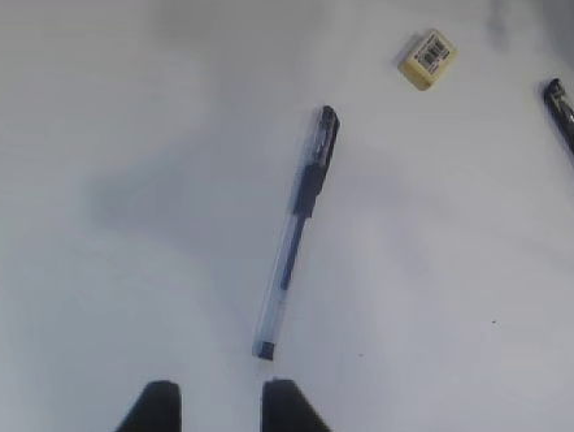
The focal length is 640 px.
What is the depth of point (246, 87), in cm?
36.1
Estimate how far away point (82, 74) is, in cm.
33.4
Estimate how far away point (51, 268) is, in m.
0.31
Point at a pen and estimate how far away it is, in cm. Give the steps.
Location: (321, 148)
Edges: (260, 356), (332, 109)
Span in pixels = sqrt((332 - 260)^2 + (356 - 109)^2) = 257 px
Actual span: about 14.7 cm
Depth = focal length * actual span / span in pixels = 640 * 14.7 / 257 = 36.6 cm
